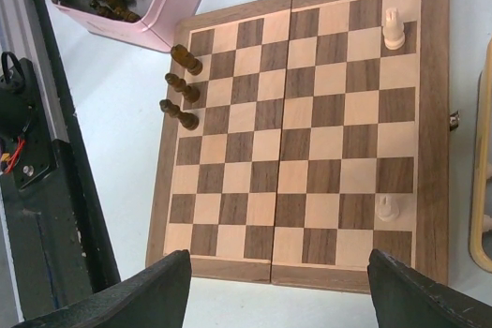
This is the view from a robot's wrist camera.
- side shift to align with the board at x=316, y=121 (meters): 0.033 to the right
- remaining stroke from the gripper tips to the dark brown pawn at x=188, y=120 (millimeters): 227
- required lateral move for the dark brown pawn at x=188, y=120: left
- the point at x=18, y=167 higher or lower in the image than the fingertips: higher
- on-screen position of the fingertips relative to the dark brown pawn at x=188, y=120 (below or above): below
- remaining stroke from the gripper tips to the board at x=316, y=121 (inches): 7.6
